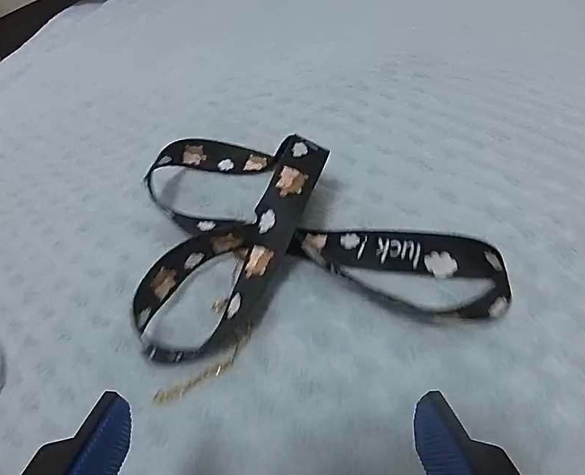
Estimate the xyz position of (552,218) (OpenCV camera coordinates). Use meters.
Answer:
(0.134, -0.013, 0.208)

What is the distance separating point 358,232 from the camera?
0.700 ft

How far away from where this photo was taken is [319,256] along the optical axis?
199mm

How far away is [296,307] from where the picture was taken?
0.196 meters

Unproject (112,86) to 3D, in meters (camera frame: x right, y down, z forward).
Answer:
(-0.180, -0.158, 0.421)

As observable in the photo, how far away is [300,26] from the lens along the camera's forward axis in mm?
430

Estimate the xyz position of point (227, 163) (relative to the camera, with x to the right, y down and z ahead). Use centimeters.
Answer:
(-3.8, -4.5, 26.8)

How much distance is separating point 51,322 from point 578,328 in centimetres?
25.9

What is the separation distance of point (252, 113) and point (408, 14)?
0.227m

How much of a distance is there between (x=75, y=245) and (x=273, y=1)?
0.405m

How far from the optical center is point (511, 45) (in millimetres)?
349

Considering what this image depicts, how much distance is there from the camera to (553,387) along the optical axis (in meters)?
0.150

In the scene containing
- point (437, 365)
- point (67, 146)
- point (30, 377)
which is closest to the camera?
point (437, 365)

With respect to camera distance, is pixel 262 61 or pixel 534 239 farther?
pixel 262 61

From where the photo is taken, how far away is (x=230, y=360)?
18.4cm

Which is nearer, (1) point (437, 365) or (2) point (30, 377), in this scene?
(1) point (437, 365)

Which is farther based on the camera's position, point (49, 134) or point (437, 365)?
point (49, 134)

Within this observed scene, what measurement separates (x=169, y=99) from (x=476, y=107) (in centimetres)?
24.3

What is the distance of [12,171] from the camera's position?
34.8 centimetres

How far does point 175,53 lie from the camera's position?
444mm

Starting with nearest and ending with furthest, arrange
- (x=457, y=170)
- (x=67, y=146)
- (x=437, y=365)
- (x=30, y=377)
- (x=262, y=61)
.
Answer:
1. (x=437, y=365)
2. (x=30, y=377)
3. (x=457, y=170)
4. (x=67, y=146)
5. (x=262, y=61)

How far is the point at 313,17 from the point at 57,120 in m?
0.282

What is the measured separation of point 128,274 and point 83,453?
6.32 inches
